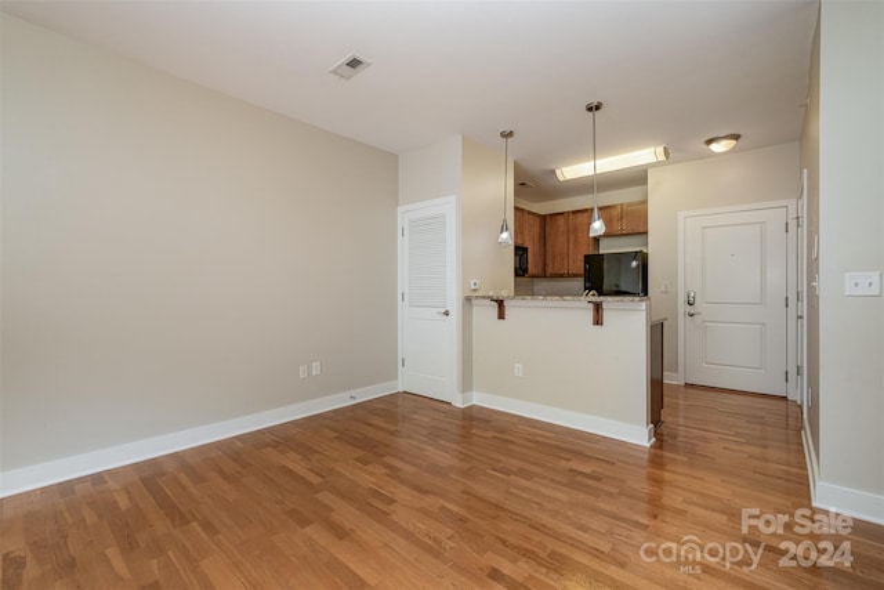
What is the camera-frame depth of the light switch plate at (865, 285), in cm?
189.9
